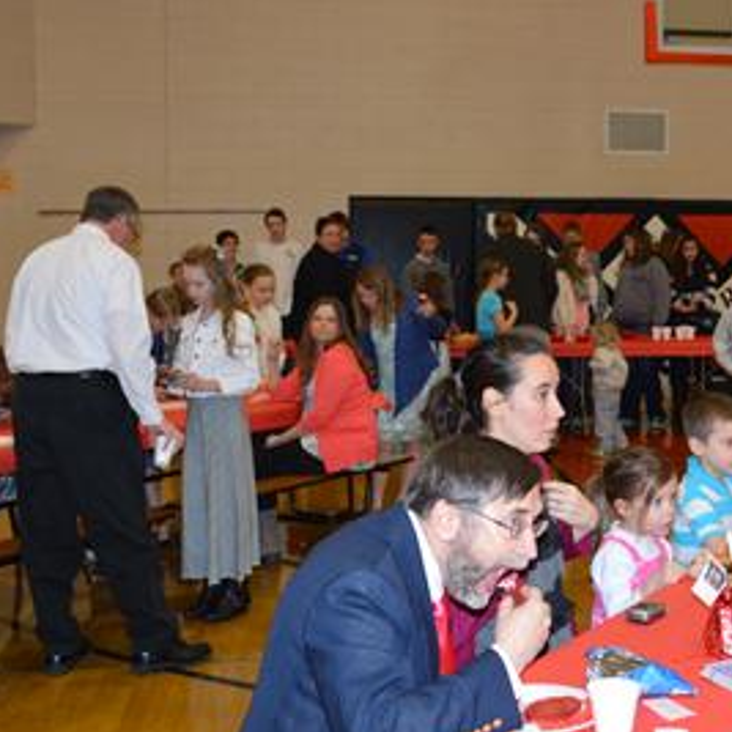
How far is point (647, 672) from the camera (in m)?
2.545
